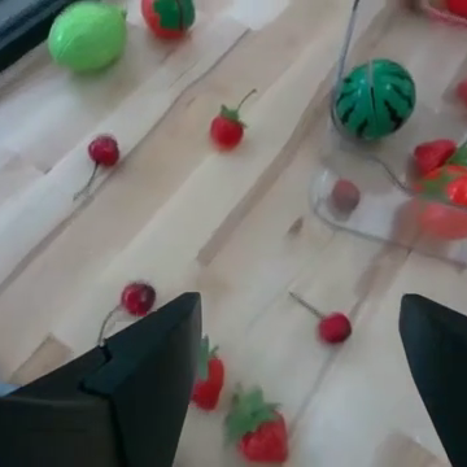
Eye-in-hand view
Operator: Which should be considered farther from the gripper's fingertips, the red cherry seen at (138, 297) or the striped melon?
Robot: striped melon
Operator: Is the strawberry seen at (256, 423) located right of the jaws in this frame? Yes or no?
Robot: No.
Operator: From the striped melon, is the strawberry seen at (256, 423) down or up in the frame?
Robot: down
